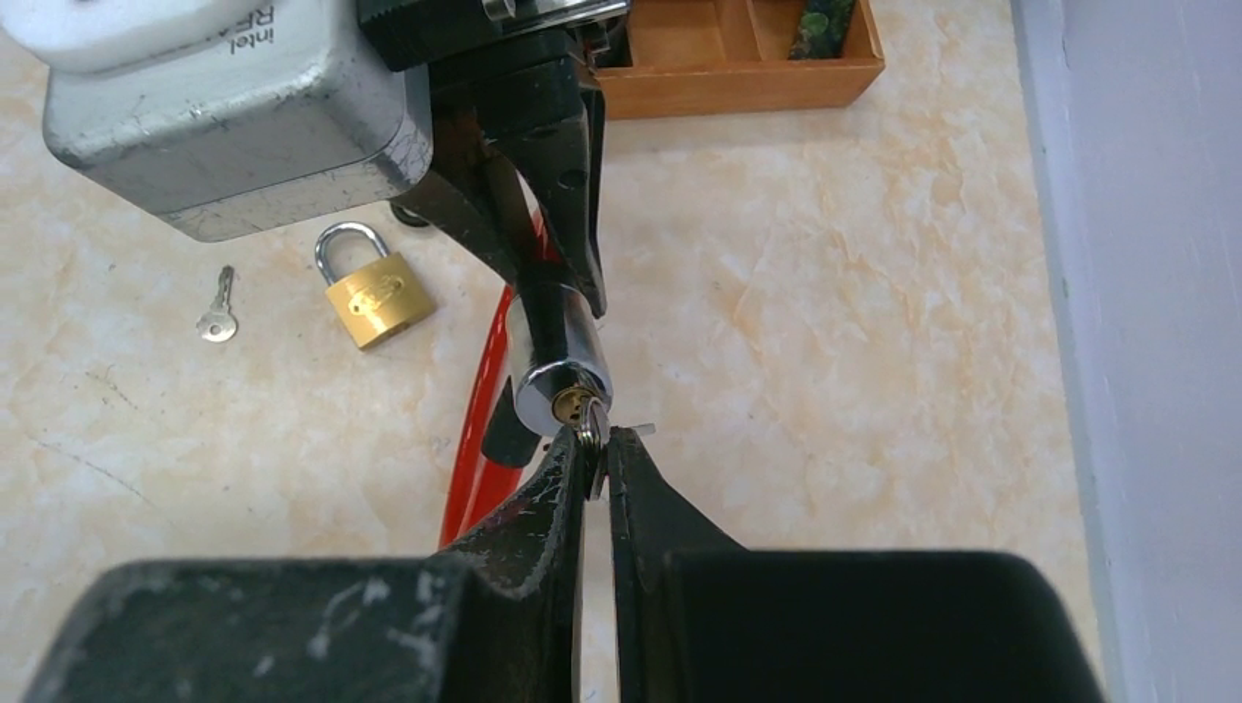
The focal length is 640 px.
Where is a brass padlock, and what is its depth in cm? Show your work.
Position in the image: (381, 300)
Edge pixels: (329, 301), (402, 257)
Size in the image = √((402 − 329)² + (301 − 257)²) = 85 px
Actual size ≈ 4.7 cm
Distance from the camera = focal length × actual size ÷ size in the image = 640 × 4.7 ÷ 85 = 35.4 cm
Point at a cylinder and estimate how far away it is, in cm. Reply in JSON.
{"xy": [558, 366], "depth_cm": 15.2}
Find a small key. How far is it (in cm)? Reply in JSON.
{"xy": [217, 322], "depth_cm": 35.2}
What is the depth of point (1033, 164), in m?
0.492
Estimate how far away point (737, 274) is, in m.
0.421
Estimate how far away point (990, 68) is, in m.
0.499
